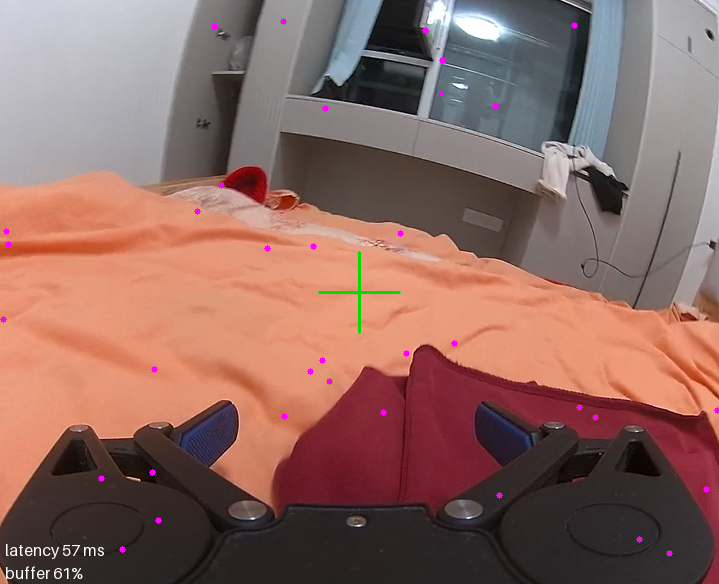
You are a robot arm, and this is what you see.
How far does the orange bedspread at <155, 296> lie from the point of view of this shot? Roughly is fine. 32cm
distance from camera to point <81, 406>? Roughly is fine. 15cm
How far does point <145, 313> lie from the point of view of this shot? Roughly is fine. 28cm
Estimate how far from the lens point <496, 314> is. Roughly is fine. 47cm
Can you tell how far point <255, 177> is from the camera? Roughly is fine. 120cm
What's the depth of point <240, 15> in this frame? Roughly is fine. 169cm
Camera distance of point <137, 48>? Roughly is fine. 118cm
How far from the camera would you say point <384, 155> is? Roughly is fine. 219cm
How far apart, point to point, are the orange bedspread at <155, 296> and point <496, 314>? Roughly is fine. 41cm
